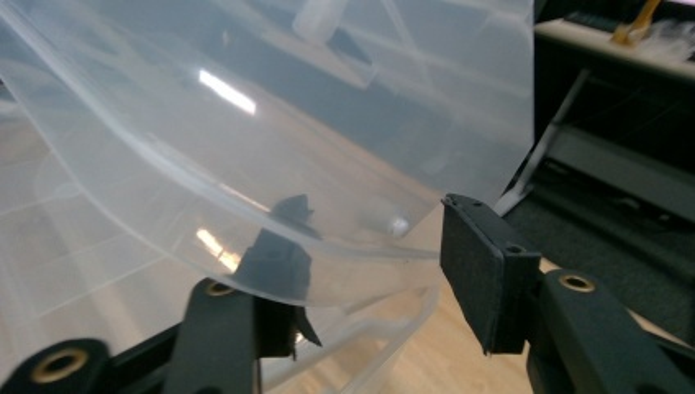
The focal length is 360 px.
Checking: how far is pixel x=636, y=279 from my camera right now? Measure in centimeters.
~129.7 cm
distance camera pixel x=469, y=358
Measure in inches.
~10.9 in
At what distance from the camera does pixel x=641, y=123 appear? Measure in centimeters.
~136.1 cm
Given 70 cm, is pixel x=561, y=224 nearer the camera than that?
nope
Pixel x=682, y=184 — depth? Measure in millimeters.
~1196 mm
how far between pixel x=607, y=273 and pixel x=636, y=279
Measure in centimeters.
~10.4 cm
